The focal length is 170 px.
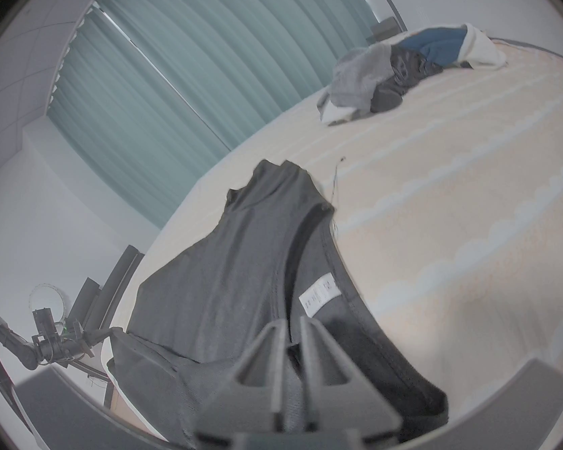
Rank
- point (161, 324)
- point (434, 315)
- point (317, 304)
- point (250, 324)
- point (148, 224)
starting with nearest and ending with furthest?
point (434, 315) < point (317, 304) < point (250, 324) < point (161, 324) < point (148, 224)

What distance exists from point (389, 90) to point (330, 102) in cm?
12.4

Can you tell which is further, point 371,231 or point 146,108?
point 146,108

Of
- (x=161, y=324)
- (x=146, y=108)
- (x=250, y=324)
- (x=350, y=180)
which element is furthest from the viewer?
(x=146, y=108)

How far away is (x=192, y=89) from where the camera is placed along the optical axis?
3.803ft

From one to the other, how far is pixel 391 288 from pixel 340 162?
17.9 cm

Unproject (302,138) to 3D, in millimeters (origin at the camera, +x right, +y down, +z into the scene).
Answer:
(49, -206, 389)

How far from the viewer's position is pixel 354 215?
0.502ft

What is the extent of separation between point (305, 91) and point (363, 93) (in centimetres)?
129.0

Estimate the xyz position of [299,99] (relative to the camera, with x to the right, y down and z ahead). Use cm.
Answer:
(14.0, -102.7, 123.7)

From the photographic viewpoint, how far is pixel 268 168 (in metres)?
0.364

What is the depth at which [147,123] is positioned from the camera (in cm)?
132.0

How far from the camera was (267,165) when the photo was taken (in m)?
0.380

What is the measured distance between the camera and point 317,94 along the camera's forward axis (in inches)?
31.31

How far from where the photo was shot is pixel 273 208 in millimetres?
244

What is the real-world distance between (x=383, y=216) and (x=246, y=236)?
6.90 inches

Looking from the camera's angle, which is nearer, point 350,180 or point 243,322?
point 243,322

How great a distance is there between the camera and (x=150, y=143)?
4.825ft

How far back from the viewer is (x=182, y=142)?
4.888ft

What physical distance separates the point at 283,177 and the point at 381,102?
220 mm

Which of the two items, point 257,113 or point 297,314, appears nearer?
point 297,314

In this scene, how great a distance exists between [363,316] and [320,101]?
489 mm

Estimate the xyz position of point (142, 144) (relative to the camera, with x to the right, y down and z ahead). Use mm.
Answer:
(-1471, -853, 1461)
